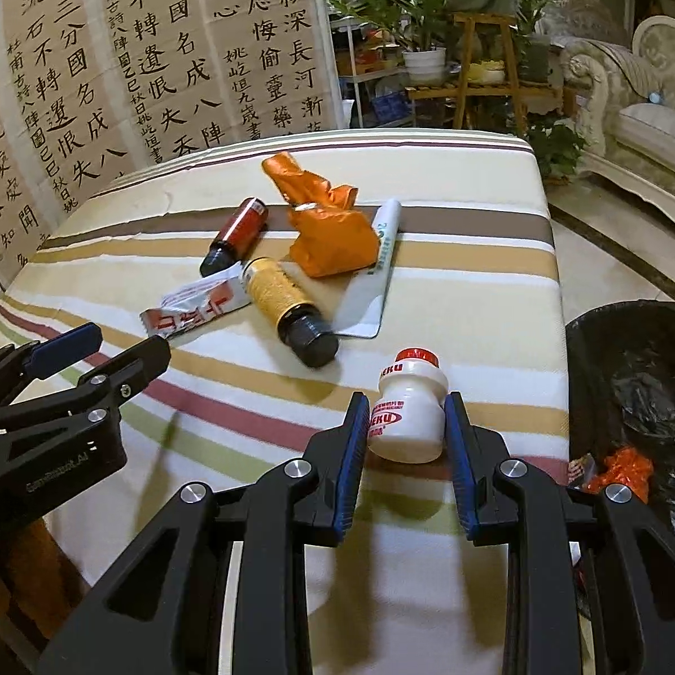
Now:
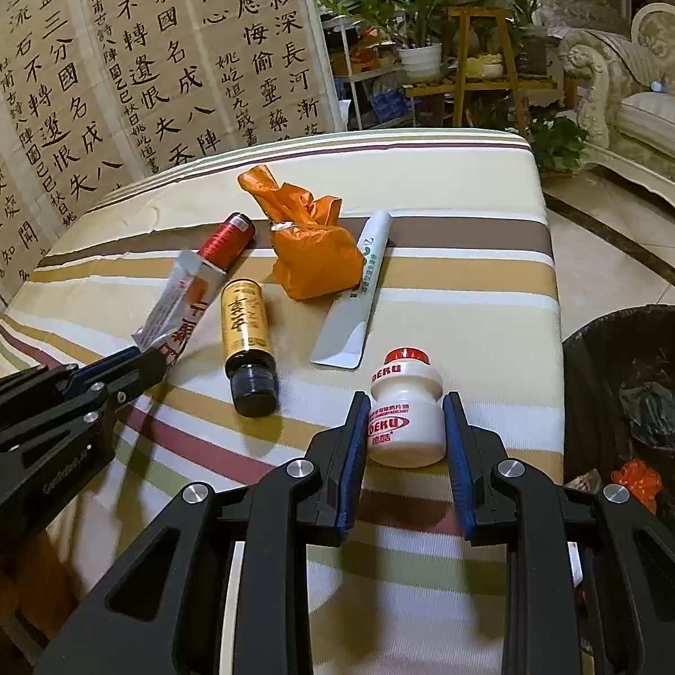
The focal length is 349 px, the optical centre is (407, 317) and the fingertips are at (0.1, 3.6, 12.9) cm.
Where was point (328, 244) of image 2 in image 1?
[350, 224]
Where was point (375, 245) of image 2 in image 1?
[388, 230]
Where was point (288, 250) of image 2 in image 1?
[312, 228]
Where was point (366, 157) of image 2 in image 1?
[378, 152]
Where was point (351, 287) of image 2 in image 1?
[368, 266]
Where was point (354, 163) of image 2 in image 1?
[367, 157]
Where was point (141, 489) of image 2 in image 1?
[163, 457]
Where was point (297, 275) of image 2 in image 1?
[318, 253]
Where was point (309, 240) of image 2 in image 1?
[333, 220]
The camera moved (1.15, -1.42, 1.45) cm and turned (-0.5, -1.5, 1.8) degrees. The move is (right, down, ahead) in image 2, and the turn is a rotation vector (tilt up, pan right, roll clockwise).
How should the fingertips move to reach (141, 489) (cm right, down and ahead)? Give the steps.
Same point in image 1: (163, 457)
Lens distortion: too large to triangulate
Estimated depth ≈ 11.4 cm
Right of the camera ≈ -12.7 cm
Down from the camera ≈ 8.2 cm
From the fingertips = (right, down, depth) − fingertips = (-12.7, 8.2, 11.4) − (0.1, 3.6, 12.9) = (-12.8, 4.6, -1.5) cm
Between the fingers? no
